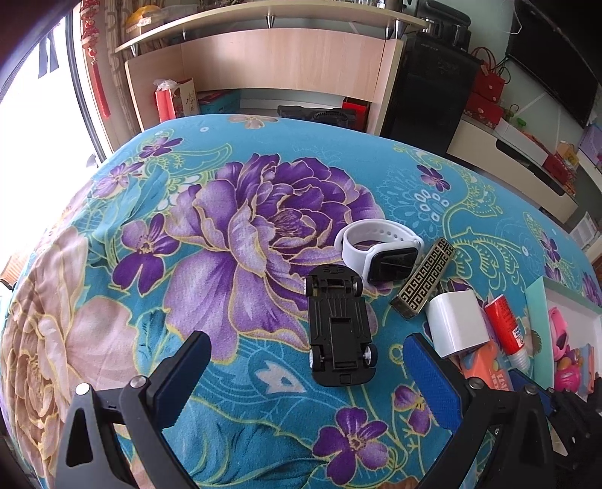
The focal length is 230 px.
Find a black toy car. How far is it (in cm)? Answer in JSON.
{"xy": [343, 355], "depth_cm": 10.9}
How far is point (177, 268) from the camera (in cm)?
15.3
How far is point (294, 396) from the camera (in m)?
0.116
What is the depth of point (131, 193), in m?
0.194
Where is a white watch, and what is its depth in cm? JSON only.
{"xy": [389, 260], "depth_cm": 14.7}
